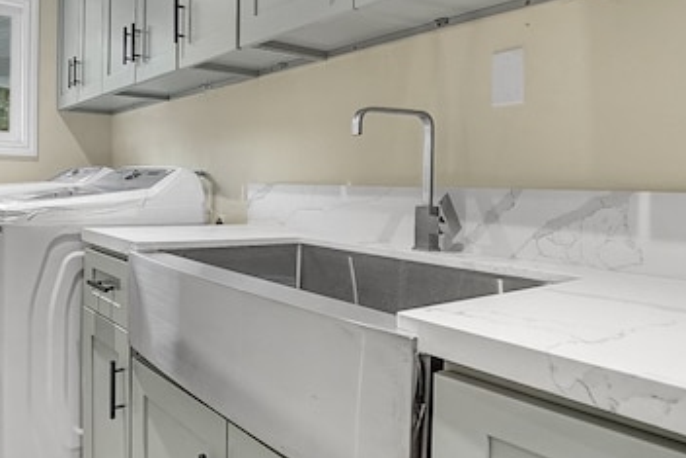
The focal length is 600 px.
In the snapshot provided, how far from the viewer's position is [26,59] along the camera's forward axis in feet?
10.7

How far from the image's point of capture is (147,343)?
4.55 ft

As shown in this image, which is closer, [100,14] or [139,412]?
[139,412]

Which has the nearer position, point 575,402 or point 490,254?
point 575,402

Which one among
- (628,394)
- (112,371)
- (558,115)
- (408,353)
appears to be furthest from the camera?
(112,371)

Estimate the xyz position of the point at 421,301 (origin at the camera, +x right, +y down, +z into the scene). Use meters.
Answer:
(0.17, 0.16, 1.40)

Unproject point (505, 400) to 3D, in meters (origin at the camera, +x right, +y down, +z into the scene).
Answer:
(0.17, 0.18, 0.66)

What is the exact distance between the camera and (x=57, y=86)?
3331 mm

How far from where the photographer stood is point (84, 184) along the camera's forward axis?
2.60m

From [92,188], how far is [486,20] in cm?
175

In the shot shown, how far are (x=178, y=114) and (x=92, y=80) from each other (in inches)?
19.2

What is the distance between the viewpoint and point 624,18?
1204 millimetres

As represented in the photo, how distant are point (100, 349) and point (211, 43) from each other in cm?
98

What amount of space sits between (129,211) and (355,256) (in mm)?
901

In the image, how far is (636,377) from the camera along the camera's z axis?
0.56 meters

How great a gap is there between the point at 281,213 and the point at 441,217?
0.75 meters

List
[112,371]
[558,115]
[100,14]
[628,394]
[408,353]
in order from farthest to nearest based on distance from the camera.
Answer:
[100,14] > [112,371] > [558,115] > [408,353] > [628,394]

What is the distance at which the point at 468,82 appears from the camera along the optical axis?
58.4 inches

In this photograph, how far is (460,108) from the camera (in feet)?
4.94

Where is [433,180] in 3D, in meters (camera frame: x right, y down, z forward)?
(0.21, -0.12, 1.45)

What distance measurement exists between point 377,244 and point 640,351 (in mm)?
990

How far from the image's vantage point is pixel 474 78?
147 centimetres

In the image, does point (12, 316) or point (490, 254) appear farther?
point (12, 316)
